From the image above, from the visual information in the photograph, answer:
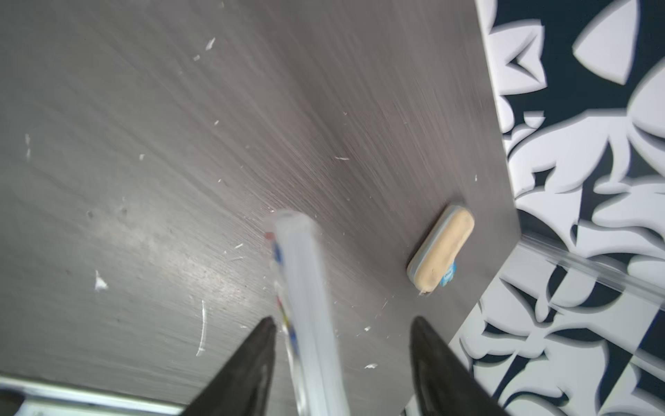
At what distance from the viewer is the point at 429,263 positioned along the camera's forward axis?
45.4 centimetres

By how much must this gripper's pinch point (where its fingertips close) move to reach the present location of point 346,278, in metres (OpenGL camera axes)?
(0.011, -0.079, -0.312)

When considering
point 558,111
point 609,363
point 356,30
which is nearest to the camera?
point 356,30

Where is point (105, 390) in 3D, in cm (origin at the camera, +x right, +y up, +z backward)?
(-26.6, -20.2, -26.2)

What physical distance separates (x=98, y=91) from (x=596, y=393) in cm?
101.6

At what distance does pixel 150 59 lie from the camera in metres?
0.205

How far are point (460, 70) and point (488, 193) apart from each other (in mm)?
304

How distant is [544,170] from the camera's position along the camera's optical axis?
565 mm

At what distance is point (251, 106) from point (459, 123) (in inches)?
14.80

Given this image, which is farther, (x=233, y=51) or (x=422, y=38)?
(x=422, y=38)

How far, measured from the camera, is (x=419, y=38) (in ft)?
1.127

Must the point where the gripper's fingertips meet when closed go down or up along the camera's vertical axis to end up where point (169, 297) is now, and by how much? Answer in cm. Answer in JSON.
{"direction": "down", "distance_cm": 5.6}

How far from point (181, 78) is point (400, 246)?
16.04 inches

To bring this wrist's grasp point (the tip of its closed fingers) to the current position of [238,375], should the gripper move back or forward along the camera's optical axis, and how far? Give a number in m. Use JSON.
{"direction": "back", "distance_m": 0.019}

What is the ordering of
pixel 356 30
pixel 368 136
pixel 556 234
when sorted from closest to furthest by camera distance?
pixel 356 30 → pixel 368 136 → pixel 556 234

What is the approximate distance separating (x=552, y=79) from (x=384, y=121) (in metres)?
0.335

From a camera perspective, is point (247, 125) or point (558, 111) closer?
point (247, 125)

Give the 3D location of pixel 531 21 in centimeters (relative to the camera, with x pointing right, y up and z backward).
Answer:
(31.1, 27.1, -38.0)

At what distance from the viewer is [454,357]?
0.236 ft

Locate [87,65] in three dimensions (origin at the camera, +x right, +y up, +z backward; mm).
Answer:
(-205, 101, -188)

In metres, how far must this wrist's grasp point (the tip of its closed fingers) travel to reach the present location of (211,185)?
0.227

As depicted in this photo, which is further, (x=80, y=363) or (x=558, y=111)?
(x=558, y=111)

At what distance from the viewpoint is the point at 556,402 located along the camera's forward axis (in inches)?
22.49

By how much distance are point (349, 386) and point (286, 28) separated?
60.9 cm

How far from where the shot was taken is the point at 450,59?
386 mm

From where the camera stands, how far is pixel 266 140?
274 mm

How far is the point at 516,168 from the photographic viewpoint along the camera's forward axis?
24.33 inches
